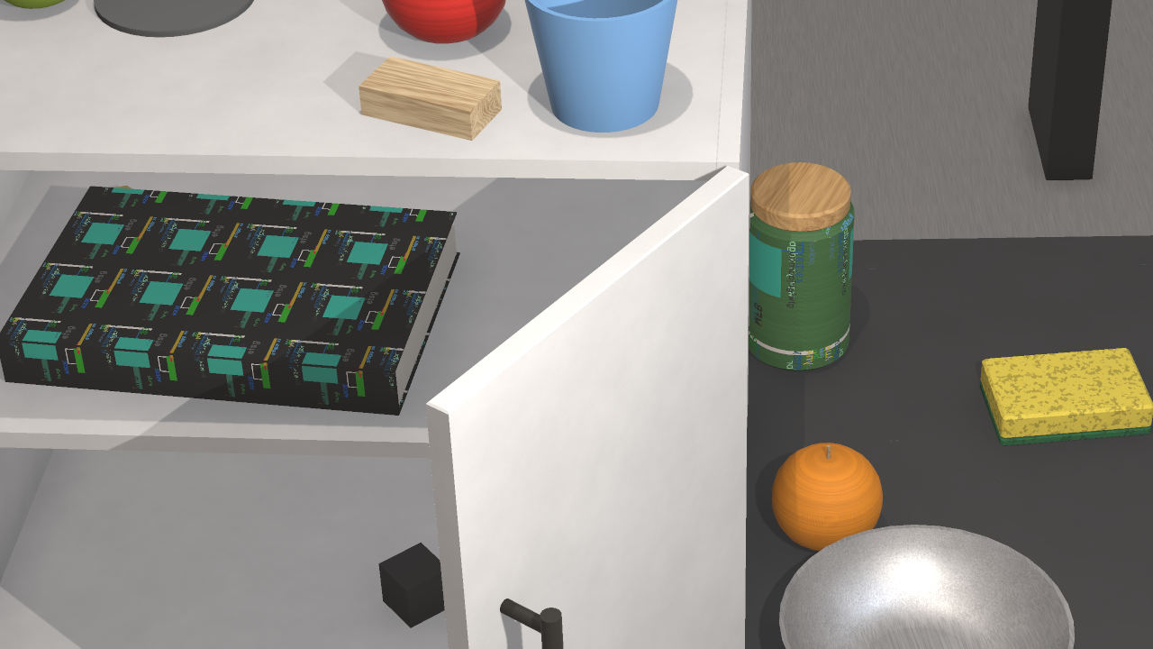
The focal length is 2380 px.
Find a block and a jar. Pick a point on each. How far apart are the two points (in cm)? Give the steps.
Block: at (413, 585), depth ≈ 153.2 cm
Jar: at (800, 266), depth ≈ 170.6 cm
Gap in the image plane ≈ 33.8 cm
Depth gap = 170.6 − 153.2 = 17.4 cm
Total distance = √(gap in the image plane² + depth gap²) = √(33.8² + 17.4²) = 38.0 cm
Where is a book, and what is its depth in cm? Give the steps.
Position in the image: (234, 300)
Opposite edges: (32, 280), (436, 314)
Apparent size = √((436 − 32)² + (314 − 280)²) = 405 px
Real size ≈ 25.2 cm
Distance = focal length × real size ÷ apparent size = 2380 × 25.2 ÷ 405 = 148.1 cm
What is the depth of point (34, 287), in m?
1.472
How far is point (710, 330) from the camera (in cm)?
127.4
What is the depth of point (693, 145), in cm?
127.1
